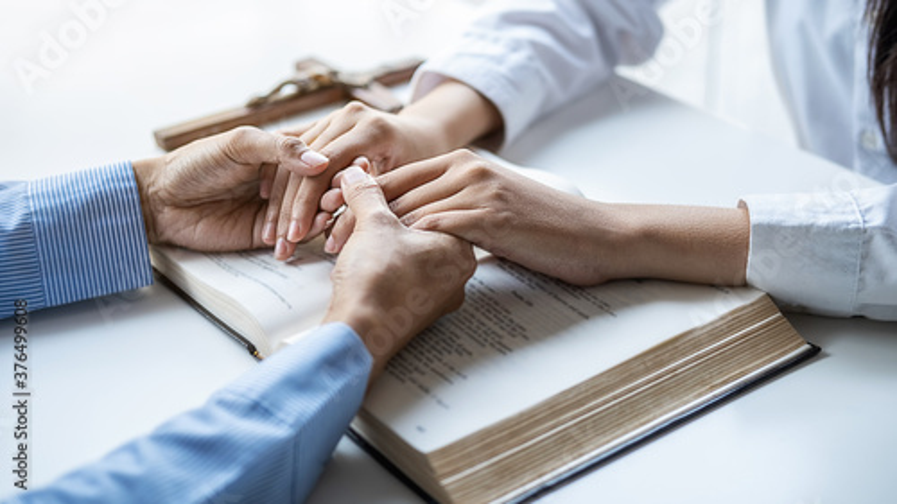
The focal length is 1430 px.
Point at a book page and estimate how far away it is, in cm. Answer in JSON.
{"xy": [526, 348], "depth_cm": 64.9}
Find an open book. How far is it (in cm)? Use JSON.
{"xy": [513, 364], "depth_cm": 63.8}
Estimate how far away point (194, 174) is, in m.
0.745
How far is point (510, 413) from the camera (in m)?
0.608
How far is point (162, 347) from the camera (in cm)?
69.0
